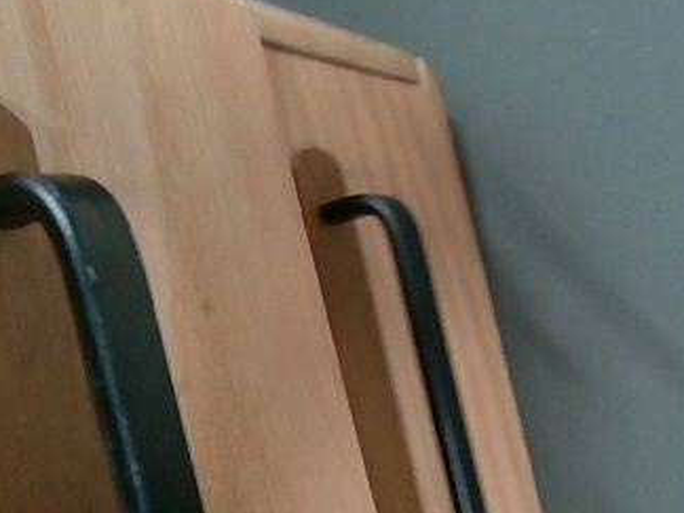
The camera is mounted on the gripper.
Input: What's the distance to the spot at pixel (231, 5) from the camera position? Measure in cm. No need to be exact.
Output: ~29 centimetres
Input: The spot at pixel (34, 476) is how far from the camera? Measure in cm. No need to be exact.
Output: ~18 centimetres
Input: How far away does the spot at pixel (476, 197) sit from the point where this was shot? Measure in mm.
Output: ~410 millimetres
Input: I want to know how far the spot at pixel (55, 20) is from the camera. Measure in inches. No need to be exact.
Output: ~9 inches
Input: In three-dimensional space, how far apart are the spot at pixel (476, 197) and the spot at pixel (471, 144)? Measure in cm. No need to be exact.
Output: ~3 centimetres
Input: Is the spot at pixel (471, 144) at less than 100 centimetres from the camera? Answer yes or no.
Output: yes
